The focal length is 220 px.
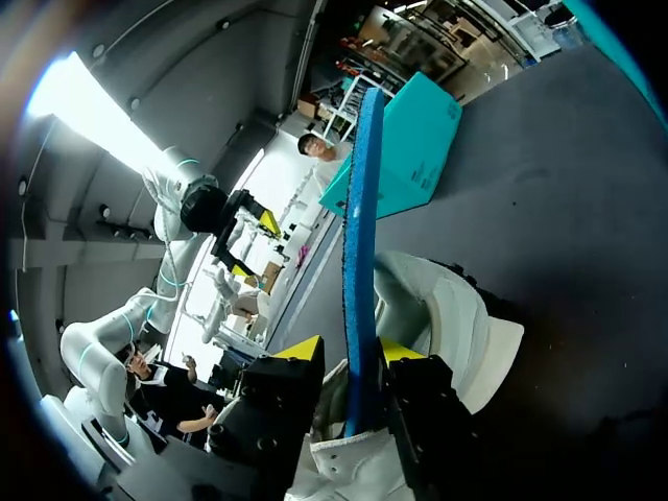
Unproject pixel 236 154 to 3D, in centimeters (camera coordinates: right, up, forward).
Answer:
(-259.3, 231.4, 410.8)

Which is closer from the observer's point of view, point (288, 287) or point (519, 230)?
point (519, 230)

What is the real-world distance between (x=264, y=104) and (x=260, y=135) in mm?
767

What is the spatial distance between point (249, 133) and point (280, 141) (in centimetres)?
79.2

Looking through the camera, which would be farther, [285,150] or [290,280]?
[285,150]

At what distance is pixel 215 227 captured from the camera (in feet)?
1.10

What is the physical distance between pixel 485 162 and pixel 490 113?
0.482 ft

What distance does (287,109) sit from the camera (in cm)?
423.9

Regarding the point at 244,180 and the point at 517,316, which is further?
the point at 244,180

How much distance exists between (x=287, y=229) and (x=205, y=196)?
381.1cm

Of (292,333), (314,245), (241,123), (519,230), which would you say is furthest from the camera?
(241,123)

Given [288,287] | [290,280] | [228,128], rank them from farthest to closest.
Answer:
[228,128], [290,280], [288,287]

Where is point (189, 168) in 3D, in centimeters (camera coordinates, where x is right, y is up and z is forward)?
(-32.2, 17.7, 32.5)

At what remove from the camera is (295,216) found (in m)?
4.03

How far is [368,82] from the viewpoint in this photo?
2.50 meters

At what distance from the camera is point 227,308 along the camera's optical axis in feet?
5.29

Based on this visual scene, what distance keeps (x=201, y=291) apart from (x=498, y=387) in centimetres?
519.3

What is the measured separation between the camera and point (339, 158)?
1.85 metres

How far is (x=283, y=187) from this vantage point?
4423 mm

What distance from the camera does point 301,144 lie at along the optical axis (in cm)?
175.0

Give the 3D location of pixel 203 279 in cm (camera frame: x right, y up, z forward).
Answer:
(-323.8, -48.9, 401.3)

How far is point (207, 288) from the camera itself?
403.1 cm

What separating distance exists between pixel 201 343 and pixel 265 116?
5604 millimetres
